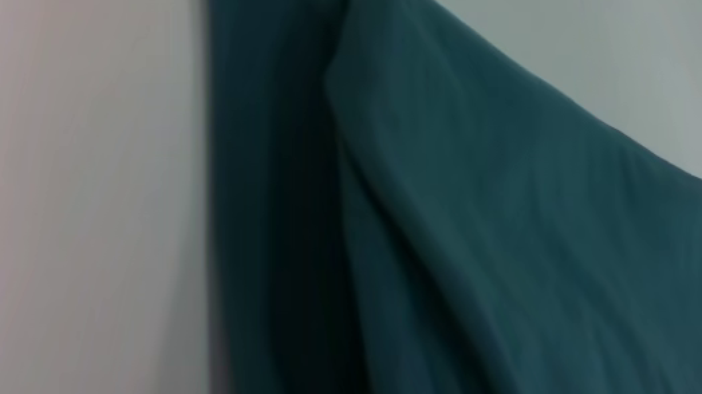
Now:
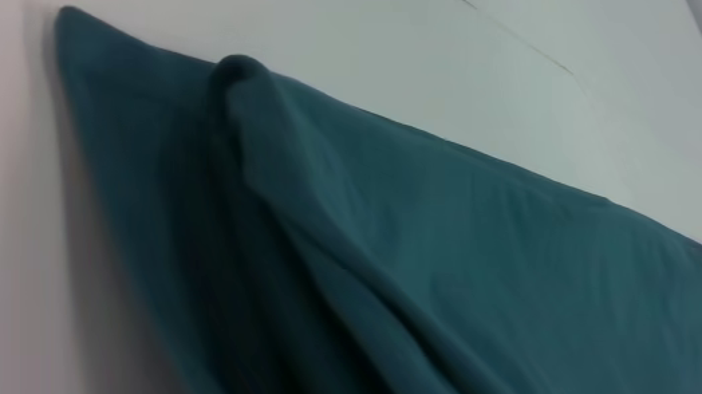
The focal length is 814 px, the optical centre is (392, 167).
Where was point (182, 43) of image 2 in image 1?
out of view
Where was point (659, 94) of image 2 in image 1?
out of view
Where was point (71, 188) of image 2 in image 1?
[217, 70]
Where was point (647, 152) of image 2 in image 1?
out of view
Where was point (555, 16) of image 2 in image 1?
out of view
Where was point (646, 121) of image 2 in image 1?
out of view
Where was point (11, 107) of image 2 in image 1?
out of view
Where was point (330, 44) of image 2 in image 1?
out of view
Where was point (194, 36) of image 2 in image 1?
out of view
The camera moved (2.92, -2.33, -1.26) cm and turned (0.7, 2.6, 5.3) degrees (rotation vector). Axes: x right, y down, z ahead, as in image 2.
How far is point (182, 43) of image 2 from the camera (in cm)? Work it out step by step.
In image 1: out of view, so can't triangulate
Depth ≈ 27.6 cm
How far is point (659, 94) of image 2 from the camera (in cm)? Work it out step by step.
In image 1: out of view, so can't triangulate
Depth ≈ 72.5 cm
